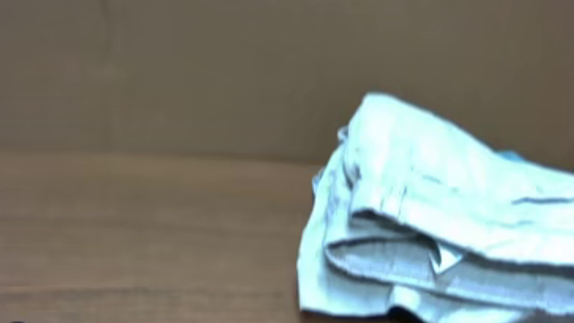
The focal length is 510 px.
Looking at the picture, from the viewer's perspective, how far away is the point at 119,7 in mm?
541

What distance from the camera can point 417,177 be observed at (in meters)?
0.416

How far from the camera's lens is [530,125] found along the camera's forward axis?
0.657m

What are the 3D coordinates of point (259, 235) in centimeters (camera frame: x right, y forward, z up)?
(-2.6, 48.4, -7.0)

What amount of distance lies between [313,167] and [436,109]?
16.7 cm

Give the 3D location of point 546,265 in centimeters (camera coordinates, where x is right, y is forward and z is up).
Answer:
(16.8, 33.1, -6.7)

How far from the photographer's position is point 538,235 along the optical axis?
348 millimetres

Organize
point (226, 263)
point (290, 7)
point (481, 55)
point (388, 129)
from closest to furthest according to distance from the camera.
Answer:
point (226, 263) → point (388, 129) → point (290, 7) → point (481, 55)

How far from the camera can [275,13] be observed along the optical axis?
559mm

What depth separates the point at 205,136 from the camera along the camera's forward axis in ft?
2.041

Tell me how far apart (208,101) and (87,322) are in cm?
30.9

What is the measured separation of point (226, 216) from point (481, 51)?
355mm

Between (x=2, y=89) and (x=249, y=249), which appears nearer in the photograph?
(x=249, y=249)

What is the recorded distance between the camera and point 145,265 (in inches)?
16.65

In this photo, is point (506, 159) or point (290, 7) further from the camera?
point (290, 7)

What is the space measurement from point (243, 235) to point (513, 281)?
0.238 m

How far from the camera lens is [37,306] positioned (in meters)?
0.365

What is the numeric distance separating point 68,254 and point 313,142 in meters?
0.320

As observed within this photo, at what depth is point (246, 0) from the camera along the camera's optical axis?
0.549 meters

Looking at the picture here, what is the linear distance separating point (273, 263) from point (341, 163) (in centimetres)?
10.8

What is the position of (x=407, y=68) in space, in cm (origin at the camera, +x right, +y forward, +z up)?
(14.2, 60.4, 10.9)

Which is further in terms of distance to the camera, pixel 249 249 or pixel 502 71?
pixel 502 71

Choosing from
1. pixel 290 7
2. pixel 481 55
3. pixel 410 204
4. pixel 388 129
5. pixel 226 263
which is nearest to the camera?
pixel 410 204
